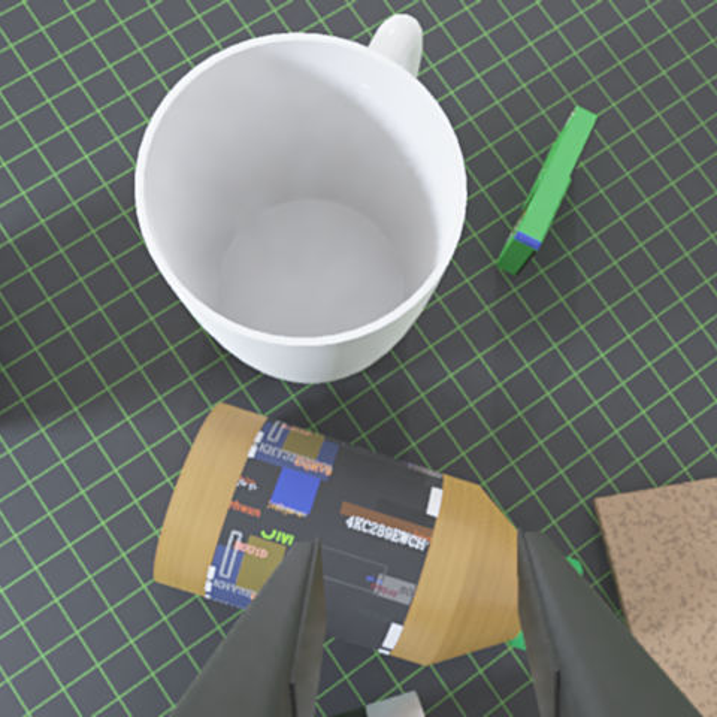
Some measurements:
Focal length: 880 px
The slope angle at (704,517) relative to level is 14°.
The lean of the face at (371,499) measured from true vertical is 62°.
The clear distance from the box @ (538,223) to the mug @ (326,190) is 29 mm.
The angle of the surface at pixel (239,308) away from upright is 90°.
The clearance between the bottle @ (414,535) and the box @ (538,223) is 77 mm.
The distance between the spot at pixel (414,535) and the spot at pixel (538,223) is 108 mm.
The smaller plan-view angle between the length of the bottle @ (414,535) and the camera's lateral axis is 18°.
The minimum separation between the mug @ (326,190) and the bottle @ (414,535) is 13 mm.
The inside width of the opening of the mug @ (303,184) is 74 mm.
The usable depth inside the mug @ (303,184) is 96 mm.
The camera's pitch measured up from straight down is 10°.
